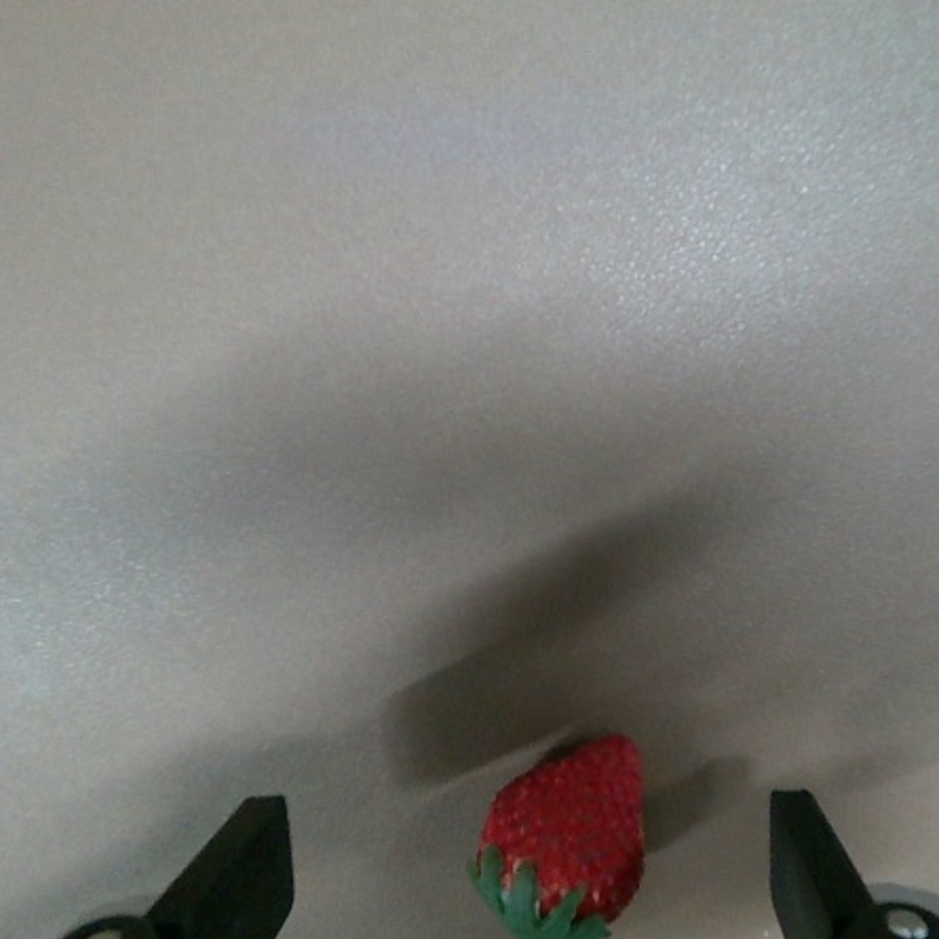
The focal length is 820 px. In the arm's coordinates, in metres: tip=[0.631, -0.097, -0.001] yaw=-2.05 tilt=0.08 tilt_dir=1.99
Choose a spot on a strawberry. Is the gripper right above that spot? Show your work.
Strawberry: at (560, 864)
Where the gripper would land: (531, 806)
Gap right in the picture ≈ 0.007 m
Gap up in the picture ≈ -0.001 m
Picture right, in the arm's axes = (cos(yaw), sin(yaw)) = (cos(-2.05), sin(-2.05)) = (-0.461, -0.887)
Picture up, in the arm's axes = (-sin(yaw), cos(yaw)) = (0.887, -0.461)
Move = gap right × picture right + gap up × picture up = 0.007 × (-0.461, -0.887) + (-0.001) × (0.887, -0.461) = (-0.004, -0.006) m
New position = tip + move = (0.631, -0.097) + (-0.004, -0.006) = (0.627, -0.103) m
Length of the move = √((-0.004)² + (-0.006)²) = 0.007 m
Lined up (within 0.02 m)? 0.007 < 0.02, so yes
